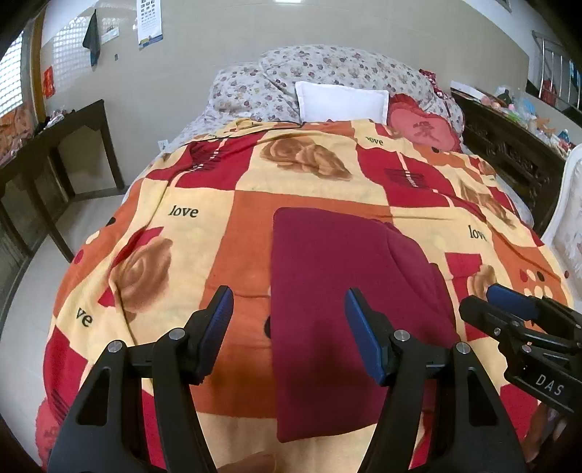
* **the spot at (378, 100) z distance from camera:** 78.3 centimeters
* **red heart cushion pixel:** (426, 127)
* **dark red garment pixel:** (338, 291)
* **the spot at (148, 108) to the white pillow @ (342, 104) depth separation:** 30.0 centimeters
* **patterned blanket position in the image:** (204, 189)
